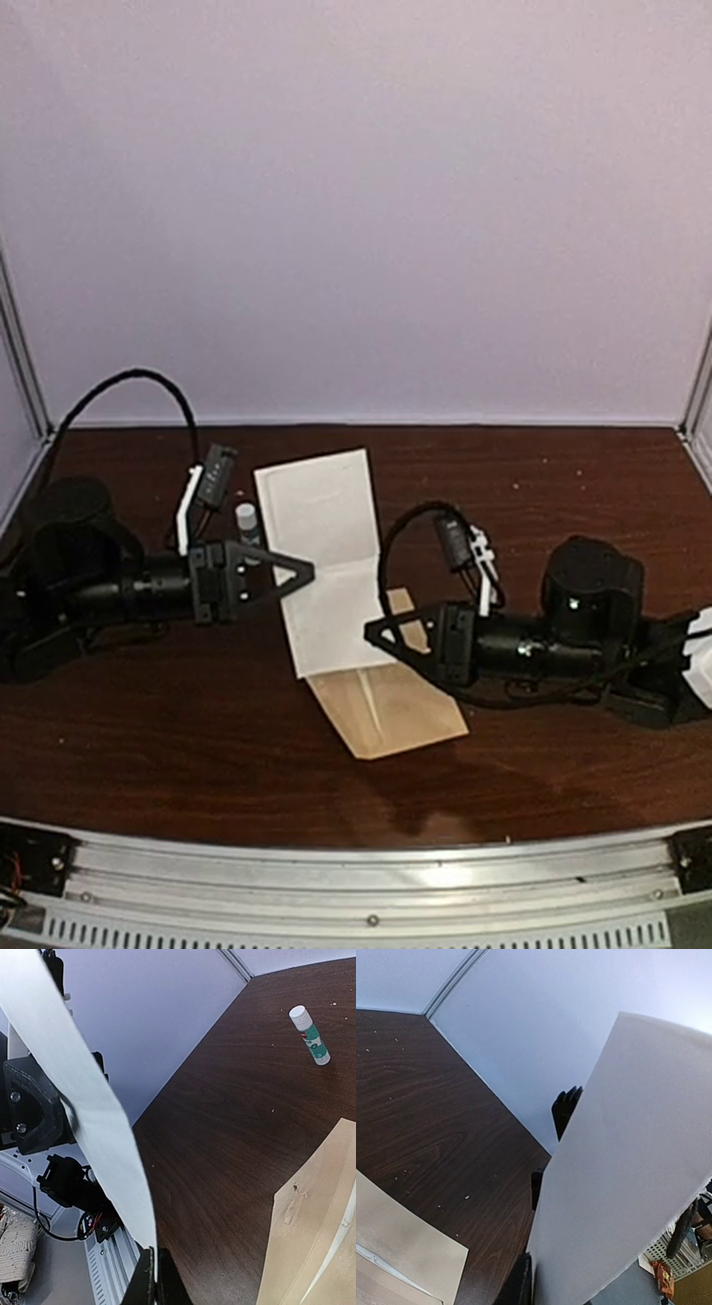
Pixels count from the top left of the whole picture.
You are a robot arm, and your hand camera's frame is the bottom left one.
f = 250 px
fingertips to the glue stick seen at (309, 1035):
310 millimeters
